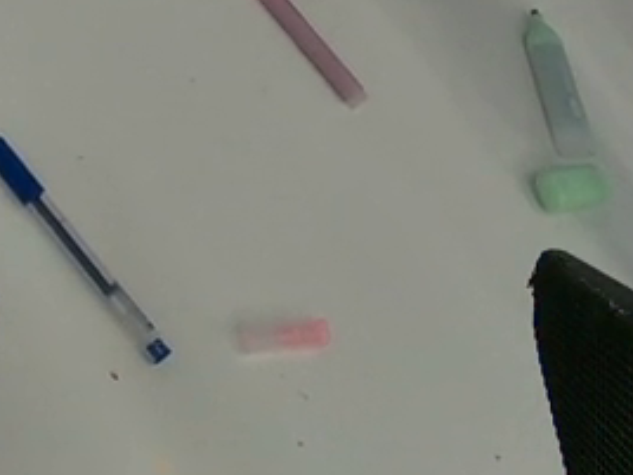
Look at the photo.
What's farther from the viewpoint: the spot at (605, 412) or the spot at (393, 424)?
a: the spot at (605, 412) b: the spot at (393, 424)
b
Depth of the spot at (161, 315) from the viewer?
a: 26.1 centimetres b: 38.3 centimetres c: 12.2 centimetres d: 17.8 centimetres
b
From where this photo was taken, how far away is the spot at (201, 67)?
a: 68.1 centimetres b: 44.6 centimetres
b
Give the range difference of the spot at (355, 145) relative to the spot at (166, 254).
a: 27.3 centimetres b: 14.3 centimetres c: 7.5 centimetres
c
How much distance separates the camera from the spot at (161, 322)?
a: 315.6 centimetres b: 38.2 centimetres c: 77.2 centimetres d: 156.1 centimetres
b
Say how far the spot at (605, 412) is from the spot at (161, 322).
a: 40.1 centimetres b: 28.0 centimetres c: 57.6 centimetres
b
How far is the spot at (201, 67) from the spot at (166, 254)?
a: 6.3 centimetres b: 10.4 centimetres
b
